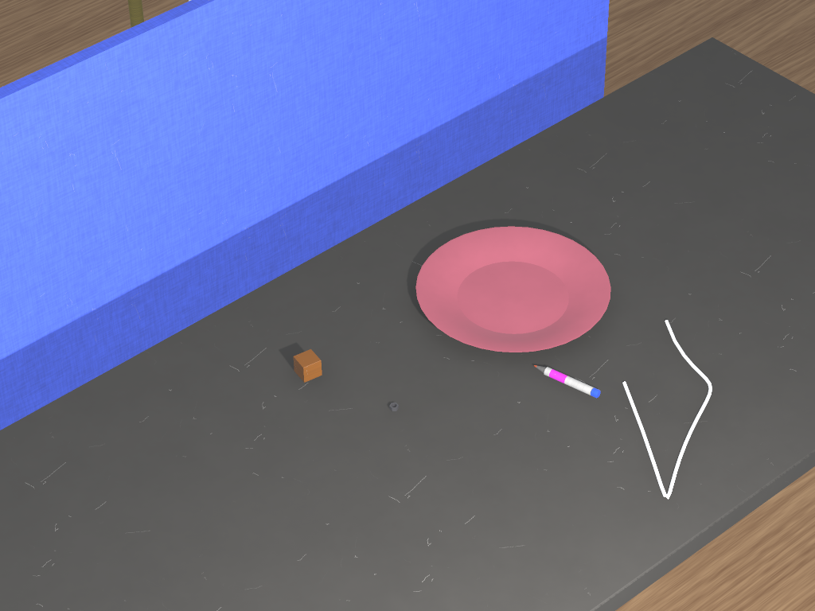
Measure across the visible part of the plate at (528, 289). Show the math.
Actual span ≈ 24.0 cm
Opposite edges: (416, 289), (610, 289)
Apparent span = 610 - 416 = 194 px
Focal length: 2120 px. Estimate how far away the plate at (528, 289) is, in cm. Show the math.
Distance from the camera = focal length · actual span / apparent span = 2120 · 24.0 / 194 = 262.3 cm
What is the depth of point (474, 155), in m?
3.213
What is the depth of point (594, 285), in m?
2.645
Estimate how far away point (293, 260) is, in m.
3.046
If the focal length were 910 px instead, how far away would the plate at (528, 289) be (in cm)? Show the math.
Distance from the camera = focal length · actual span / apparent span = 910 · 24.0 / 194 = 112.6 cm
